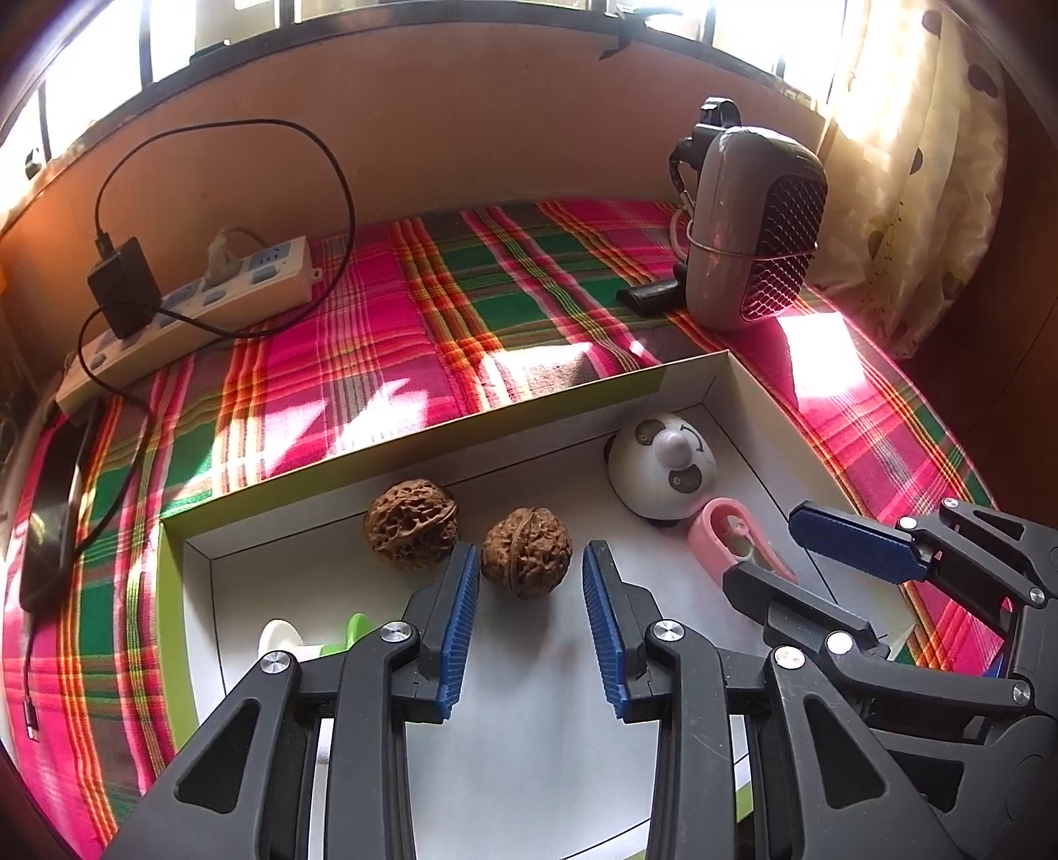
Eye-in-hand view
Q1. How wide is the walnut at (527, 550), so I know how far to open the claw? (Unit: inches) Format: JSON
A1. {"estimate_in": 1.1}

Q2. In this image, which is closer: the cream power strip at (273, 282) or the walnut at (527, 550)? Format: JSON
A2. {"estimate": "walnut"}

